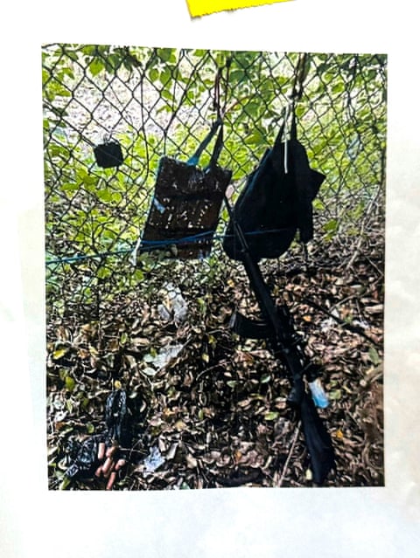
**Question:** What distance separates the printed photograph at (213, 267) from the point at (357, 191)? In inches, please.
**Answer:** About 3.2 in.

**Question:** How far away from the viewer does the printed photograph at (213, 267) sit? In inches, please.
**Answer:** About 17.0 in.

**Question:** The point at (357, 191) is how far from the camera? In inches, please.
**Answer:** About 17.2 in.

